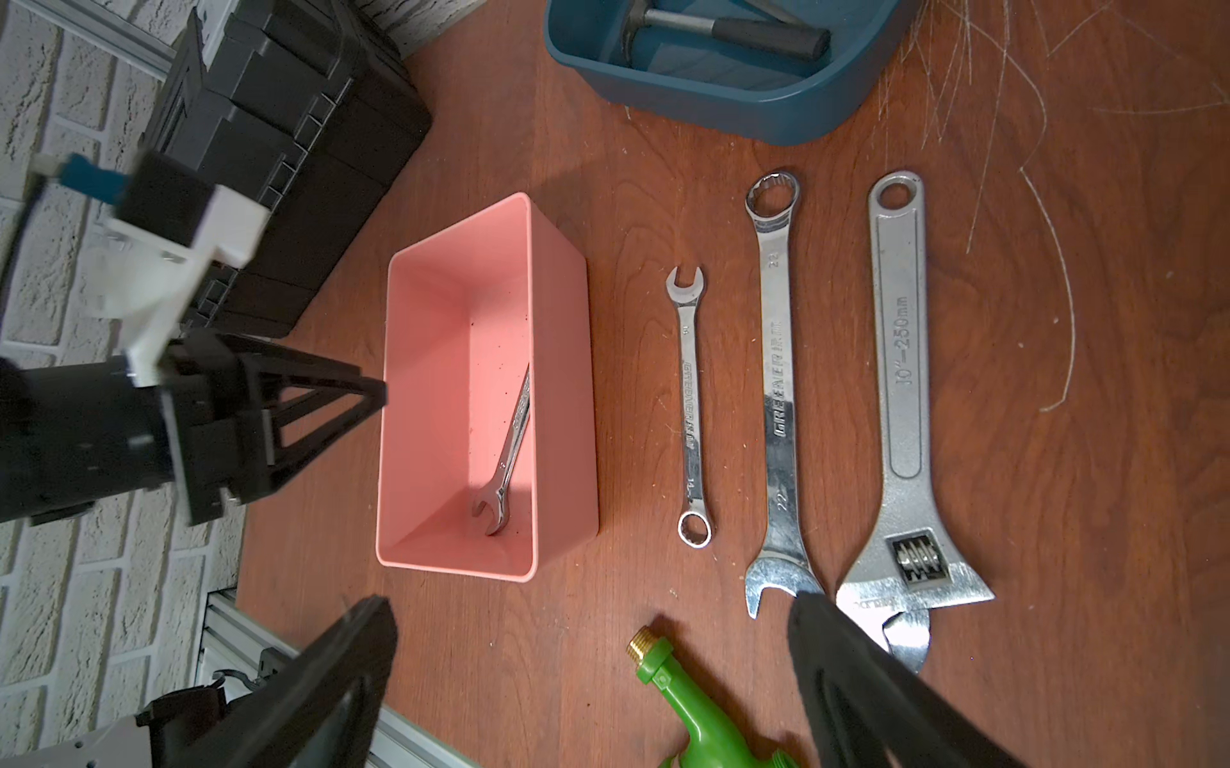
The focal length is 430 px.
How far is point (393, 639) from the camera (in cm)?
9.3
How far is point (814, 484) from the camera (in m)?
0.249
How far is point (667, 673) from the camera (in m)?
0.260
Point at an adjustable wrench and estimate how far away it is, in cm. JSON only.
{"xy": [900, 397], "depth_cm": 22.7}
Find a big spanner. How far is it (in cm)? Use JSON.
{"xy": [778, 372], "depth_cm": 26.2}
